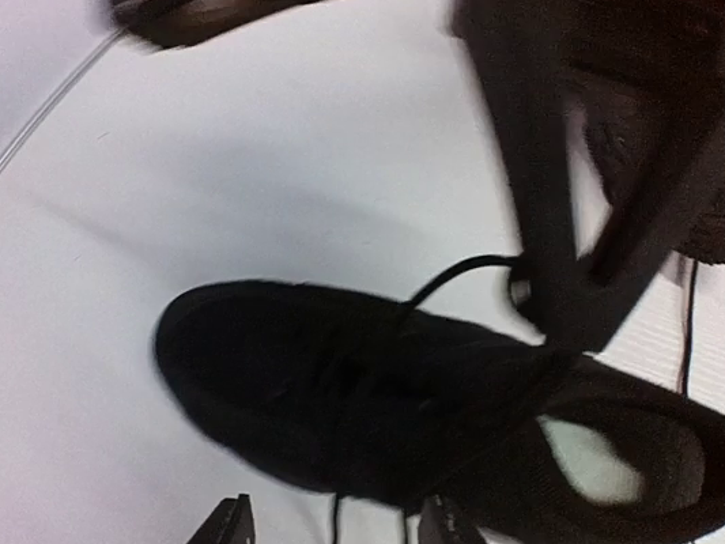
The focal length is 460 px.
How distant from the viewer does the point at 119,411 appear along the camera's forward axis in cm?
23.9

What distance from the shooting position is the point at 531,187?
0.077 meters

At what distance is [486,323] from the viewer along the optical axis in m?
0.253

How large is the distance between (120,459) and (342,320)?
0.163m

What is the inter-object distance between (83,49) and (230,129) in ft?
0.895

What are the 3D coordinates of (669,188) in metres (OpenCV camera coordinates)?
(0.060, -0.016, 0.075)

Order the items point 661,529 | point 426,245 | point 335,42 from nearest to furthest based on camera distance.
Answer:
point 661,529
point 426,245
point 335,42

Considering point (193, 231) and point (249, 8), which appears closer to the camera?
point (249, 8)

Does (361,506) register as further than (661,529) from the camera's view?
Yes

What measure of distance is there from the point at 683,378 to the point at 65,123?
20.73 inches

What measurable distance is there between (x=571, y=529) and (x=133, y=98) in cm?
43.2

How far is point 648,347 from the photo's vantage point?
240 millimetres

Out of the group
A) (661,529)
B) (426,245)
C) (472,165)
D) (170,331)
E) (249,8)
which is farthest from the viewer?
(472,165)

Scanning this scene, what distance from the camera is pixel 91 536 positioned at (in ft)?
0.674

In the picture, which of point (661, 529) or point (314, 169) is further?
point (314, 169)

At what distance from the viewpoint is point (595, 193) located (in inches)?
11.34

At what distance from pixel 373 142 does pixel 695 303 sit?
24.6 centimetres

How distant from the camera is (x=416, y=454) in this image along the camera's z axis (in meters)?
0.146

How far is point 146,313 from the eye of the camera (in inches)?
10.48

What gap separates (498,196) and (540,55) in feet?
0.769

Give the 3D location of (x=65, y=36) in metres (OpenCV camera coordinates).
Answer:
(-0.321, -0.262, 0.389)

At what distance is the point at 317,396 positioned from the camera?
0.544 feet

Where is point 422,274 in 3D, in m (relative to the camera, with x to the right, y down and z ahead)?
(0.035, 0.001, 0.268)
